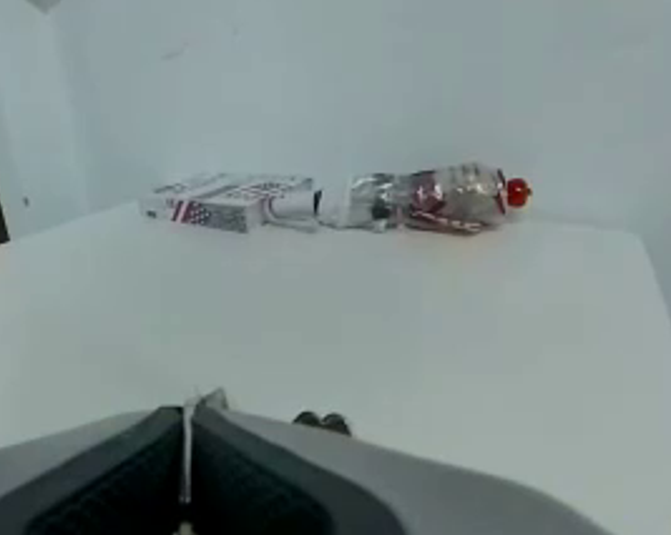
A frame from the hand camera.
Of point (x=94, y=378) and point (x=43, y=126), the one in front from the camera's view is point (x=94, y=378).
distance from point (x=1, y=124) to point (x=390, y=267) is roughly 46 inches
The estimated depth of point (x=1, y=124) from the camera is 30 inches.
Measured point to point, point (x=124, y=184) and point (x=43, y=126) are 14 inches apart.
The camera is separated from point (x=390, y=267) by 15 inches.
